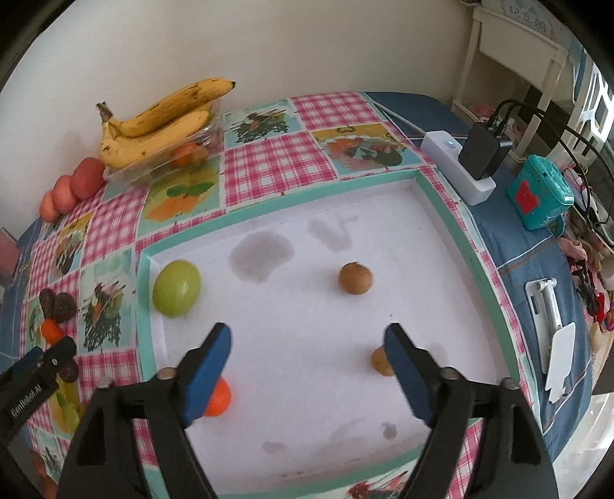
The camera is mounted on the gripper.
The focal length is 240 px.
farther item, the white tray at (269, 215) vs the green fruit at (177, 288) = The white tray.
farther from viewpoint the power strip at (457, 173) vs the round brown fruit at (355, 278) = The power strip.
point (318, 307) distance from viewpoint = 0.186 m.
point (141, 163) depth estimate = 0.222 m.
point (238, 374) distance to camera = 0.166 m.
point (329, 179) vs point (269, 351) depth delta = 0.066 m.
